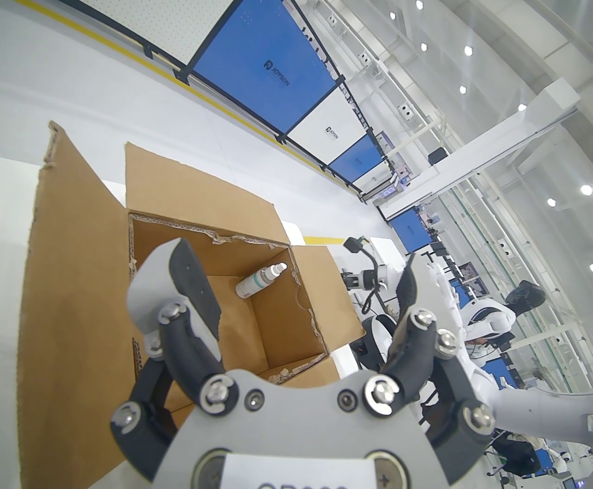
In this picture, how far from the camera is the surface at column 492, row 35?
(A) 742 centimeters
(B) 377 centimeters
B
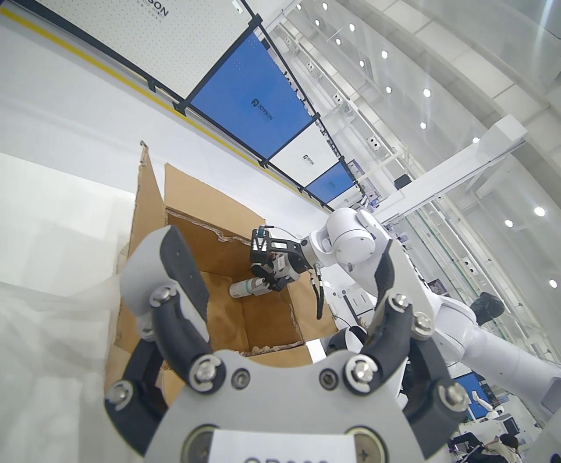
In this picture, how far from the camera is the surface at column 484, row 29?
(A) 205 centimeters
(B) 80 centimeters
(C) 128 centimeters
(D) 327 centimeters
D
